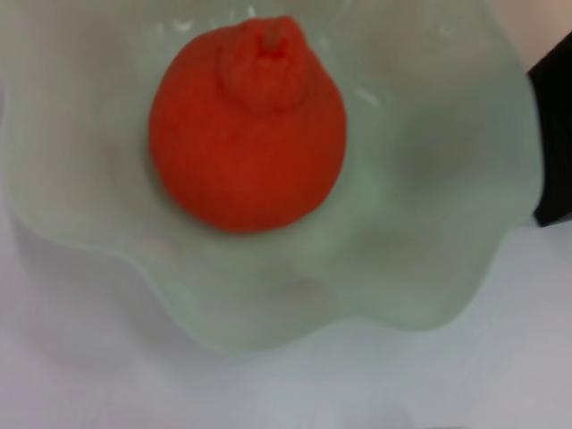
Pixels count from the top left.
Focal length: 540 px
Measured point to point, the orange at (245, 126) and the pale green fruit plate at (429, 267) are 9cm apart.
A grasp on the orange at (245, 126) requires a jaw opening of about 8cm.
The depth of the pale green fruit plate at (429, 267) is 21cm.
By my estimate, the orange at (245, 126) is 19cm from the camera.
